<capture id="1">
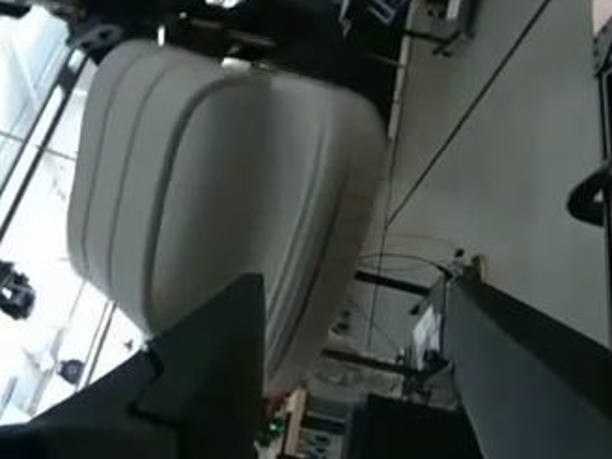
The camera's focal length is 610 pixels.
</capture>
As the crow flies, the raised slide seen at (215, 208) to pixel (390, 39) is 4.76 m.
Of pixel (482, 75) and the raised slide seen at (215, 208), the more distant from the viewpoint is pixel (482, 75).
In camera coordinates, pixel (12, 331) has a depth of 4.45 m.
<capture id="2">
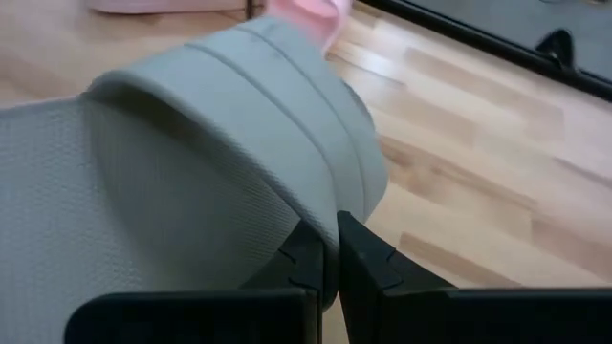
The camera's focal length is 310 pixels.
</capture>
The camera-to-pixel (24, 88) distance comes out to 0.32 m.
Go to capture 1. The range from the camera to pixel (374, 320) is 4.62 m.
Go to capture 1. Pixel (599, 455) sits 0.06 m from the camera.
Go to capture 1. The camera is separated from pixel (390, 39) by 4.66 m.
